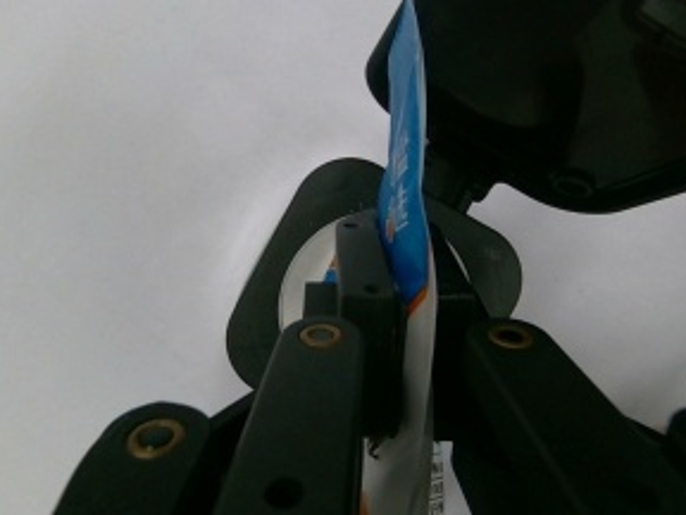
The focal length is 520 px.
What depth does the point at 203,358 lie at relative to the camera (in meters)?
0.227

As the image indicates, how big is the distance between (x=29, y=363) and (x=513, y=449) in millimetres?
220

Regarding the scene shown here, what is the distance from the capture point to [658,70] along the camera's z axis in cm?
8.8

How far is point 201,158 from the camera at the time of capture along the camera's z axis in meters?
0.219

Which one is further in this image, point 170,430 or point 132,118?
point 132,118

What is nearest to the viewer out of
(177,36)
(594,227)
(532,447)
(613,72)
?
(532,447)

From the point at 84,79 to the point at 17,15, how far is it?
0.036 metres

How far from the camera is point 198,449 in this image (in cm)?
6.0

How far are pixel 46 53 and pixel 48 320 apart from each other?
11.2 cm

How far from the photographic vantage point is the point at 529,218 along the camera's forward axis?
23.9 centimetres

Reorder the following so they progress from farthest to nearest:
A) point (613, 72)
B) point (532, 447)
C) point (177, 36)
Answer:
point (177, 36) > point (613, 72) > point (532, 447)

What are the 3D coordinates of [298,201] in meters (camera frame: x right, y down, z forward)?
(-0.012, -0.016, 0.145)

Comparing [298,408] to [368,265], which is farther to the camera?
[368,265]

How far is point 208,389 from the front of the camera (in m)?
0.228

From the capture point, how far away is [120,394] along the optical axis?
0.224 m

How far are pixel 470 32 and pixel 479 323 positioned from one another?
1.95 inches

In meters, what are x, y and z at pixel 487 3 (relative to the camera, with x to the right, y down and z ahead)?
(0.026, -0.046, 0.092)

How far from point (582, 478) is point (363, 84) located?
19.8cm

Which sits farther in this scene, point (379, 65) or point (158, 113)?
point (158, 113)

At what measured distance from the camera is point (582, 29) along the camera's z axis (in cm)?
8.7

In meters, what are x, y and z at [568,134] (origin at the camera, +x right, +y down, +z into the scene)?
(0.050, -0.027, 0.114)

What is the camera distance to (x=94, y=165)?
0.704 feet
